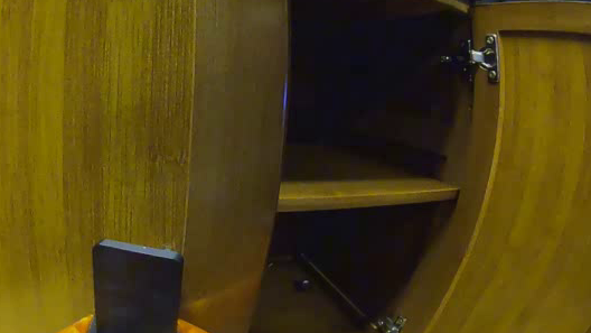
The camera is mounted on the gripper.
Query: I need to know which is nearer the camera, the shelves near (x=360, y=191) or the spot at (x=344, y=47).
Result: shelves near (x=360, y=191)
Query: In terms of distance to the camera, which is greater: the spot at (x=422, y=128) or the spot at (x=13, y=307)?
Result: spot at (x=422, y=128)
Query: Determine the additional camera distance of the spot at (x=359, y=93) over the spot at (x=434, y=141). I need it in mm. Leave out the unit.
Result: 125
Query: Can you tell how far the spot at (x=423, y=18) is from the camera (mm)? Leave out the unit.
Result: 372
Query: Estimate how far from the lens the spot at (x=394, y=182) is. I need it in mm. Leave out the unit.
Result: 357
